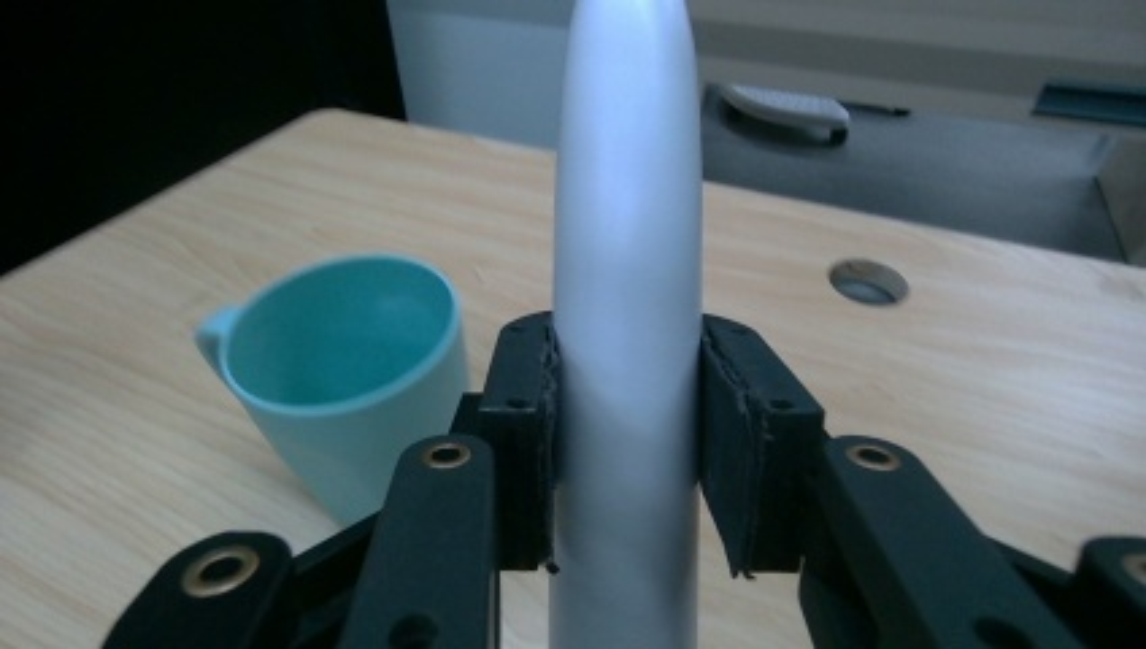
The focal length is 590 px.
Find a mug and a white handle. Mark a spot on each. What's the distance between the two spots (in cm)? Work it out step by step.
Mug: pixel (344, 371), depth ≈ 26.9 cm
White handle: pixel (628, 325), depth ≈ 8.8 cm
Difference in the image plane ≈ 11.5 cm
Depth difference = 26.9 - 8.8 = 18.1 cm
Distance = sqrt(difference in the image plane^2 + depth difference^2) = sqrt(11.5^2 + 18.1^2) = 21.4 cm
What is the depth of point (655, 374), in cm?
8.9
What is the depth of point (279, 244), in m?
0.433
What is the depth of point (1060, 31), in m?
1.005
